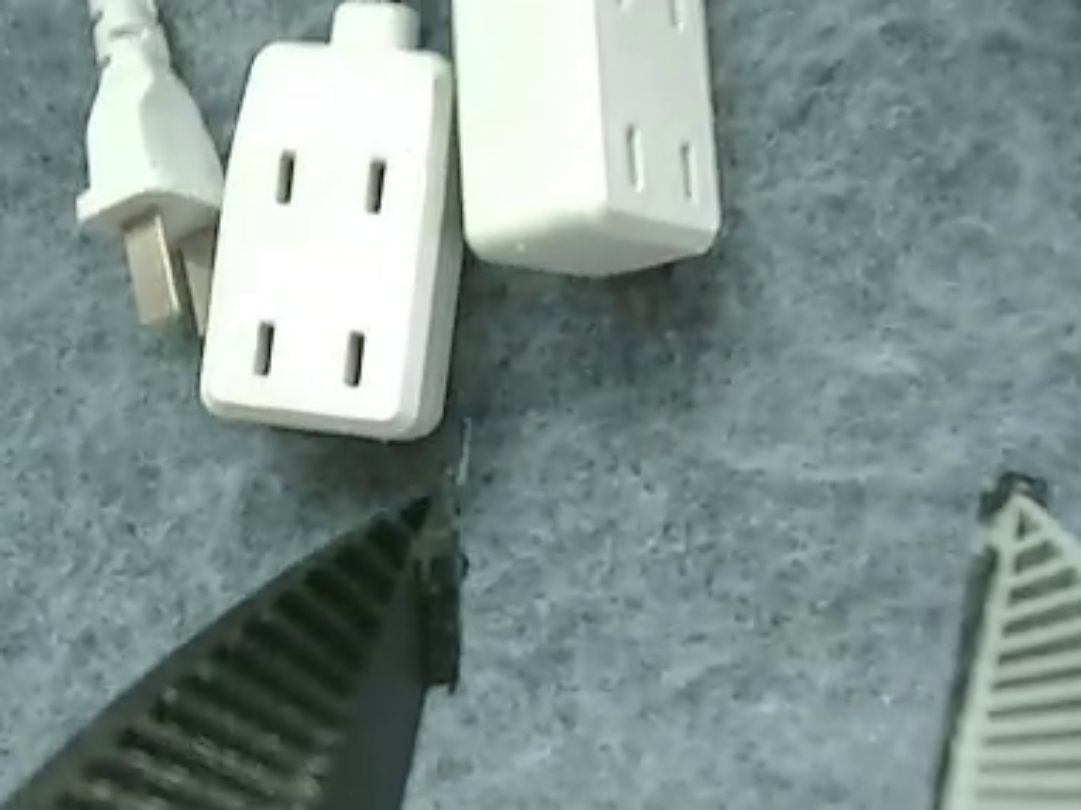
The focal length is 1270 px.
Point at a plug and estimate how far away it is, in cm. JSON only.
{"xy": [582, 103], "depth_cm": 14.4}
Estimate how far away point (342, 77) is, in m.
0.163
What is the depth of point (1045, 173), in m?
0.164
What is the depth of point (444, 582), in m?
0.121
